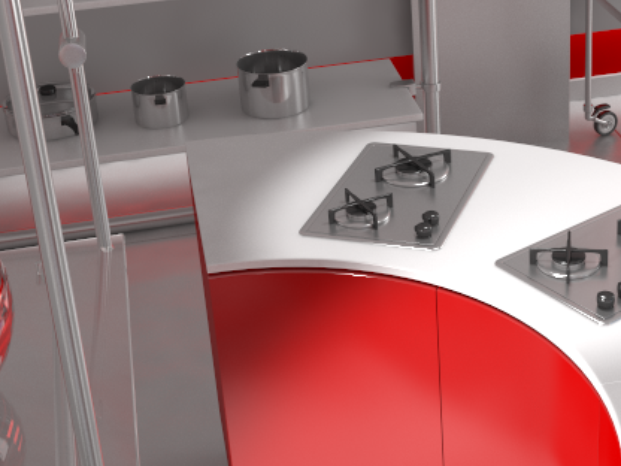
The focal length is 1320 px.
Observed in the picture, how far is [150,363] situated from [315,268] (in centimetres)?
142

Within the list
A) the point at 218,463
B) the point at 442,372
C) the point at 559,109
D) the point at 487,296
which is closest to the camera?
the point at 487,296

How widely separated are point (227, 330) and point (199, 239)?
0.37 m

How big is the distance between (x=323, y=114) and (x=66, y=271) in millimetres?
3788

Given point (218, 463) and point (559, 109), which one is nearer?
point (218, 463)

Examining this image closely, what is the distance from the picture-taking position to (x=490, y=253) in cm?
256

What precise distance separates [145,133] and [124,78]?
45cm

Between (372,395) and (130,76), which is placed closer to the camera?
(372,395)

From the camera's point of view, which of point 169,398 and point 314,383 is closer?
point 314,383

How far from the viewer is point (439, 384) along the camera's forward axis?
103 inches

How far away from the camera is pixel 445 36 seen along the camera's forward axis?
4.78 meters

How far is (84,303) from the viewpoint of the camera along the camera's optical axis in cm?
103

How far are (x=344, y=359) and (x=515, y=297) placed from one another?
440 mm

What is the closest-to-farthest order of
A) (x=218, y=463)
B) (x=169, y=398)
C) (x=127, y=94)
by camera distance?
(x=218, y=463), (x=169, y=398), (x=127, y=94)

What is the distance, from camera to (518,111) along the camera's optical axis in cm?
496

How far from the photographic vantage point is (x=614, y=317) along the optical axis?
2309mm

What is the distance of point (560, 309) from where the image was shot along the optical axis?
236 centimetres

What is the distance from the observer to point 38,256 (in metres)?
1.11

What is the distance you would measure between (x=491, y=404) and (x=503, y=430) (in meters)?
0.06

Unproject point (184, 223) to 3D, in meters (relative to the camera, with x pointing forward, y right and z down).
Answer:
(4.67, -0.44, -0.04)

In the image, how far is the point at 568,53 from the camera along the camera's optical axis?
4.88 metres

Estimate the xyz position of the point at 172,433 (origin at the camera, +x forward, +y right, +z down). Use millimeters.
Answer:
(3616, -367, 536)

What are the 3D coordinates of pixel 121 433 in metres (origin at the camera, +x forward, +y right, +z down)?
(0.88, -0.12, 0.13)
